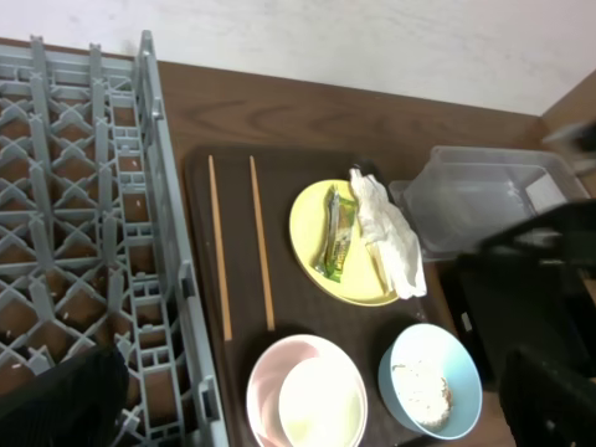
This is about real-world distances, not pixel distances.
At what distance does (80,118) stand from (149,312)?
0.240 meters

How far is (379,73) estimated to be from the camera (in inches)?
28.51

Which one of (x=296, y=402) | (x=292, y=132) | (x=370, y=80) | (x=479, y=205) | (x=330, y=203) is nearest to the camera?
(x=296, y=402)

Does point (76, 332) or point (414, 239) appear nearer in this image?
point (76, 332)

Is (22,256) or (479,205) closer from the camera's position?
(22,256)

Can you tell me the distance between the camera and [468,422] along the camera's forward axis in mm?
439

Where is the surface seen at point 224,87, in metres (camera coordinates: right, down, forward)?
(-0.111, -0.205, 0.609)

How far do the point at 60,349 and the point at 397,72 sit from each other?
66.8 centimetres

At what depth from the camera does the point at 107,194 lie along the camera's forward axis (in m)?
0.414

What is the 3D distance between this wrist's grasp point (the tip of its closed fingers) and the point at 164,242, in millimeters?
320

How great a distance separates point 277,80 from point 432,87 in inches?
13.00

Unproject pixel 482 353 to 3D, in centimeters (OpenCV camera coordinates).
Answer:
(23.1, 16.2, 49.7)

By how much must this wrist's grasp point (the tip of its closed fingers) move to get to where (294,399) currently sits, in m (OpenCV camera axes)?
(-0.004, 0.144, 0.313)

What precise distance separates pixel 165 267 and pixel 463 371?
14.21 inches

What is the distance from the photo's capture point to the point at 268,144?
56.1 cm

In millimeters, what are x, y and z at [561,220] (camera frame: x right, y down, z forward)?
(192, -2, 287)

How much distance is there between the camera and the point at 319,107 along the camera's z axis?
26.42 inches

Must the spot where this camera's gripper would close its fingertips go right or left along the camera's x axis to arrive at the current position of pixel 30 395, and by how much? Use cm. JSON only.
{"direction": "left", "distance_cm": 4.9}

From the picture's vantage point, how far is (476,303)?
1.877 ft

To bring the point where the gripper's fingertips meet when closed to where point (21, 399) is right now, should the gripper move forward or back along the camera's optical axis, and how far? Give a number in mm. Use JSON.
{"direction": "back", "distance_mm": 25}

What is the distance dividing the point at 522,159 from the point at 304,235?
429 millimetres

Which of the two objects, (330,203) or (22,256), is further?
(330,203)

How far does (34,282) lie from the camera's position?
313mm

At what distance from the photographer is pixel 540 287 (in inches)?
25.50

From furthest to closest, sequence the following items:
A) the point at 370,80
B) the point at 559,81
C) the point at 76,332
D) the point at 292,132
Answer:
the point at 559,81 → the point at 370,80 → the point at 292,132 → the point at 76,332

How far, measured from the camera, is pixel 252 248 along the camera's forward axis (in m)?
0.481

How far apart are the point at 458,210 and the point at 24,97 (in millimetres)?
566
